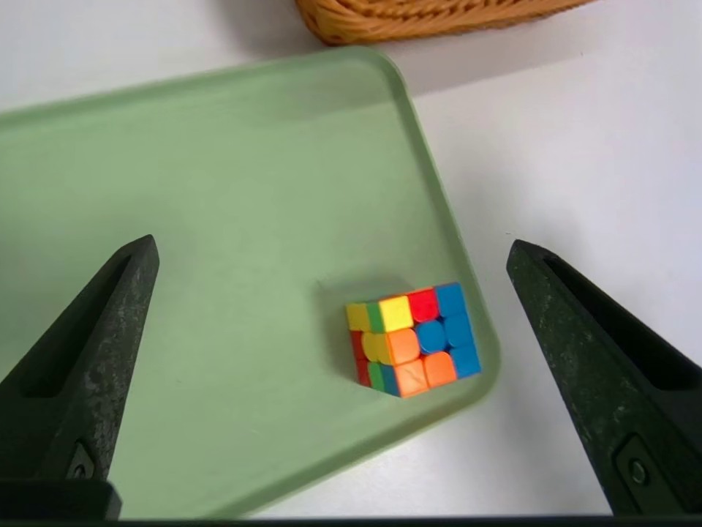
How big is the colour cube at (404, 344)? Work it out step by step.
Physical span ≈ 7.4 cm
Edge pixels: (354, 355), (471, 331)
Span in the image = √((471 − 354)² + (355 − 331)²) = 119 px
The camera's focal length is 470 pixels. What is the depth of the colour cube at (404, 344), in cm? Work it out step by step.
Depth = focal length × physical span / span in the image = 470 × 7.4 / 119 = 29.2 cm
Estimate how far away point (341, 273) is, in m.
0.323
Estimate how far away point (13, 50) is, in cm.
28.9
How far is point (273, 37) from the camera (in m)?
0.338
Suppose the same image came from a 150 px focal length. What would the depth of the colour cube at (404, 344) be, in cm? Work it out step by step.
Depth = focal length × physical span / span in the image = 150 × 7.4 / 119 = 9.3 cm
